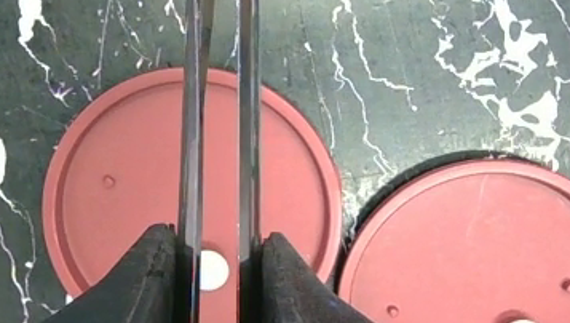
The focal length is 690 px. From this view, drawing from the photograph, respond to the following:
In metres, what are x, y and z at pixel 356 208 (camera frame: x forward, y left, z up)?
(0.348, -0.035, -0.023)

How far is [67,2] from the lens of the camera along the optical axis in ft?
1.05

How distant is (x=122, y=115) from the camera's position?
1.079ft

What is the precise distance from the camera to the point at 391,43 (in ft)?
1.09

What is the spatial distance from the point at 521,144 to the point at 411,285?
87mm

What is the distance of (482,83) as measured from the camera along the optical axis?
13.30 inches

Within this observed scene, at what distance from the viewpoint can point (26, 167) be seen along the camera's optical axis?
1.099 ft

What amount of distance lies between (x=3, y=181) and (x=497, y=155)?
0.802ft

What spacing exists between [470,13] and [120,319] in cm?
27.6

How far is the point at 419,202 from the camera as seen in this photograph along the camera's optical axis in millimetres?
344

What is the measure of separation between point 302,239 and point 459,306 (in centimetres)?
8.8

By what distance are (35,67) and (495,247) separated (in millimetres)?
242

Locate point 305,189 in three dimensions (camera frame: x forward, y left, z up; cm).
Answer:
(34.0, -0.9, -1.4)

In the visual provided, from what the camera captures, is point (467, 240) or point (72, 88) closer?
point (72, 88)

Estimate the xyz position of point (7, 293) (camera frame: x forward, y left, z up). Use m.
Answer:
(0.349, 0.145, -0.069)

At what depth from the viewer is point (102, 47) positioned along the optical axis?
1.065 ft

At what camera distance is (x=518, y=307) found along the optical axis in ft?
1.18

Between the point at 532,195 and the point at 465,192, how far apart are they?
0.03m

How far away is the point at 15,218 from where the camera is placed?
13.40 inches
